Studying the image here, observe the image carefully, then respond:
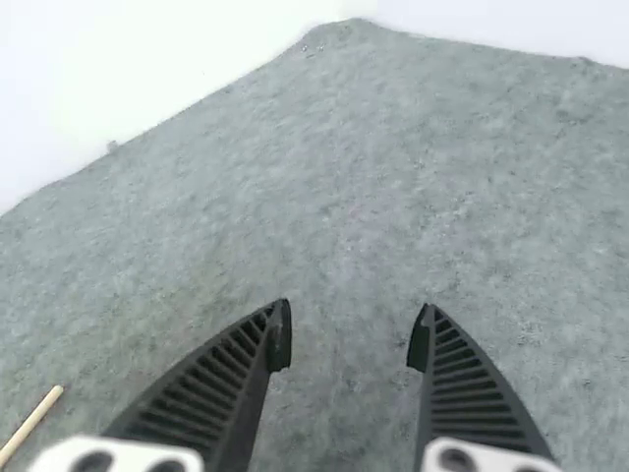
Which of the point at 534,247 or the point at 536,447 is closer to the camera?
the point at 536,447

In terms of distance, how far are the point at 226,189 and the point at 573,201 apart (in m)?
0.216

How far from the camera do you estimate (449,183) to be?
0.264 m

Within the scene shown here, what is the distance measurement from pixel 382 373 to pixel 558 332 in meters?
0.076

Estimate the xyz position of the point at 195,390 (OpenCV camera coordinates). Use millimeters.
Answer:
(-24, 33, 94)

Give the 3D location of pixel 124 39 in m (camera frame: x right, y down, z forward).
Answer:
(-0.165, -0.171, 0.399)

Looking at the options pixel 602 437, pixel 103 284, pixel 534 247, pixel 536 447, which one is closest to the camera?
pixel 536 447

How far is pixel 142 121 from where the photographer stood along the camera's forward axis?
43.6cm

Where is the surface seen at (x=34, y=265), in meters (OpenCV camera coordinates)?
(-0.202, 0.024, 0.329)

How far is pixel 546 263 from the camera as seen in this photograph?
21.3 cm

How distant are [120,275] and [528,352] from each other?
0.240 metres

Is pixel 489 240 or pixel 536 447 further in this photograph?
pixel 489 240

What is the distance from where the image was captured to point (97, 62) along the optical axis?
39.5cm

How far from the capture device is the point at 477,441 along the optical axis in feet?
0.267

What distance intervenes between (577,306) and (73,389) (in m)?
0.257

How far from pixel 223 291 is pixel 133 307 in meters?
0.059

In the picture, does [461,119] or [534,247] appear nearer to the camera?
[534,247]

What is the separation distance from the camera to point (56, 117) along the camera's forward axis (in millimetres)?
395

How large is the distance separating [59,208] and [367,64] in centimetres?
28.3

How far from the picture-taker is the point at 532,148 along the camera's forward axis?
0.265 metres

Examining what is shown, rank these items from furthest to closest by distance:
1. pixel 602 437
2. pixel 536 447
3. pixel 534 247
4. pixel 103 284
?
1. pixel 103 284
2. pixel 534 247
3. pixel 602 437
4. pixel 536 447

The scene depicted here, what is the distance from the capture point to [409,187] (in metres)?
0.270

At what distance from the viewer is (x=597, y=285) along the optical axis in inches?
7.83
